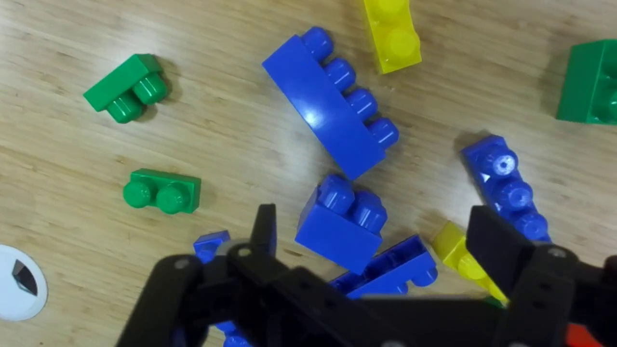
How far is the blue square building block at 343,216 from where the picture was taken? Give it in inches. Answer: 11.1 inches
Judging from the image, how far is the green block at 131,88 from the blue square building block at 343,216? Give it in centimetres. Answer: 21.5 centimetres
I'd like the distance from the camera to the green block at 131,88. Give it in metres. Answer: 0.311 metres
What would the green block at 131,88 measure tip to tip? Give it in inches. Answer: 2.4 inches
